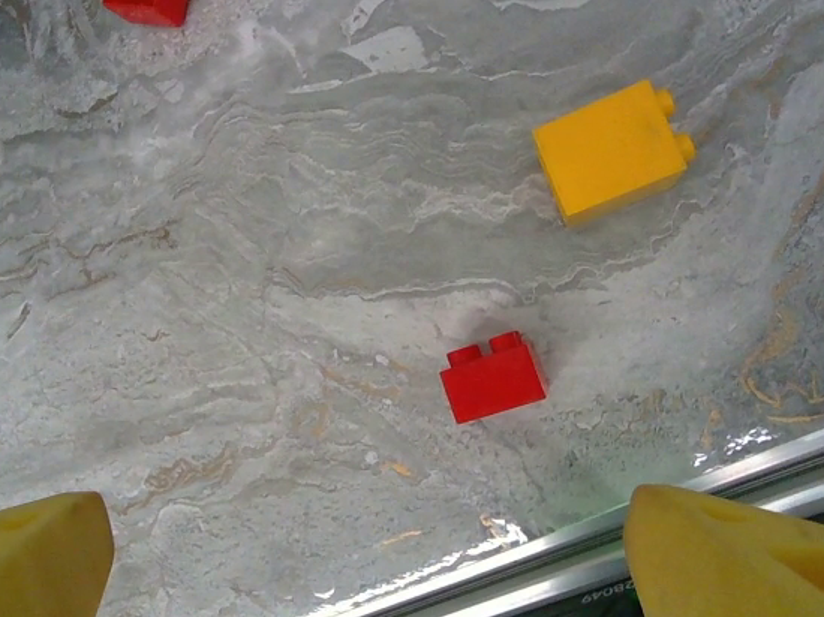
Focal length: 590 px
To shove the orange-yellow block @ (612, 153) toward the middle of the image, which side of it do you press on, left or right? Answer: right
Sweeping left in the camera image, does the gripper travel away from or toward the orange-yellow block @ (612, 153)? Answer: away from
